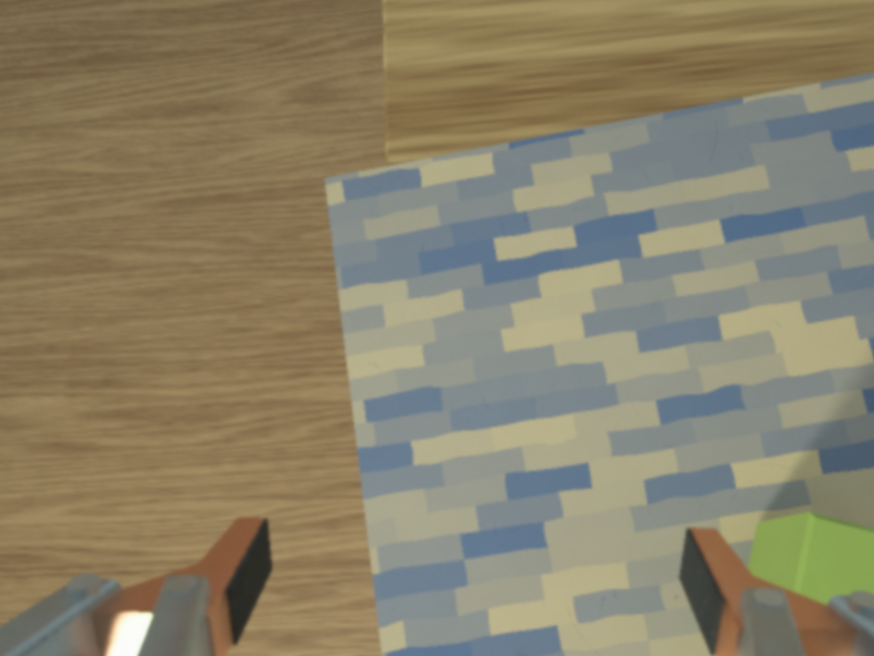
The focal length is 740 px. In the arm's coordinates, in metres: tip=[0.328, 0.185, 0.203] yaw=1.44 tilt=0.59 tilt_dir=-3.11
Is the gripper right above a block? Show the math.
Block: pixel (847, 562)
Where the gripper would land: (515, 555)
Gap right in the image: about 0.100 m
Gap up in the image: about 0.000 m
Image right, in the arm's axes = (cos(yaw), sin(yaw)) = (cos(1.44), sin(1.44)) = (0.130, 0.991)
Image up, in the arm's axes = (-sin(yaw), cos(yaw)) = (-0.991, 0.130)
Move = gap right * image right + gap up * image up = 0.100 * (0.130, 0.991) + 0.000 * (-0.991, 0.130) = (0.013, 0.099) m
New position = tip + move = (0.328, 0.185) + (0.013, 0.099) = (0.341, 0.284) m
Length of the move = sqrt(0.013^2 + 0.099^2) = 0.100 m
Lined up (within 0.02 m)? 0.100 >= 0.02, so no
